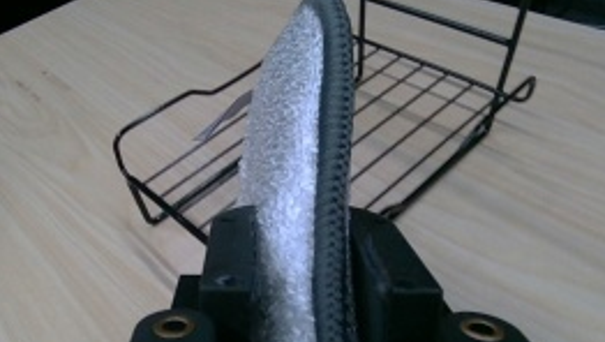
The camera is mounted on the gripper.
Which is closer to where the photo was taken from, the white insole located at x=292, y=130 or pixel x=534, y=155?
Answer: white insole located at x=292, y=130
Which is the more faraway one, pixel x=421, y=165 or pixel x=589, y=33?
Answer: pixel x=589, y=33
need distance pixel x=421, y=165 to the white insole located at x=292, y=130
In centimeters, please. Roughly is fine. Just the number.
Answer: 23
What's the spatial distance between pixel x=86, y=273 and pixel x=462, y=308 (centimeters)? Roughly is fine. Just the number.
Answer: 20
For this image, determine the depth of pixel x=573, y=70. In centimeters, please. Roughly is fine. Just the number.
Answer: 38
